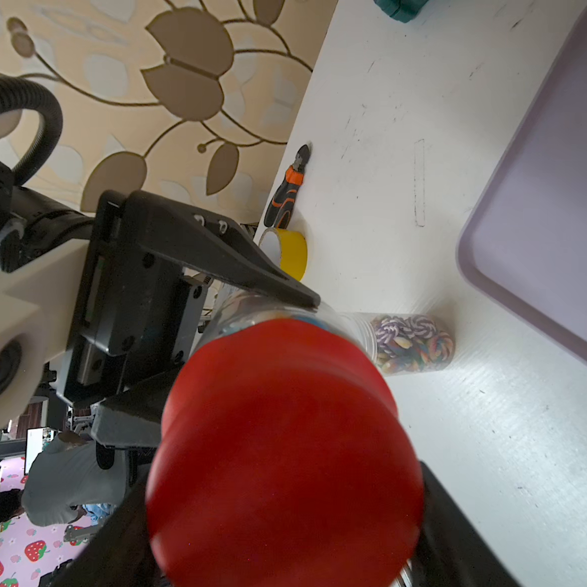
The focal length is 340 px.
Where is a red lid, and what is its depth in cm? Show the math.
Pixel: (284, 494)
Edges: (154, 460), (417, 460)
Span in pixels = 417 - 154 = 263 px
Real span ≈ 5.8 cm
Distance from the camera = focal length · real span / span in pixels = 340 · 5.8 / 263 = 7.5 cm
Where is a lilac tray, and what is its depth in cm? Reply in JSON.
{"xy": [585, 245], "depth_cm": 23.3}
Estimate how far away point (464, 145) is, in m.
0.31
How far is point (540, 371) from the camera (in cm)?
25.8
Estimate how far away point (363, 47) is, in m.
0.44
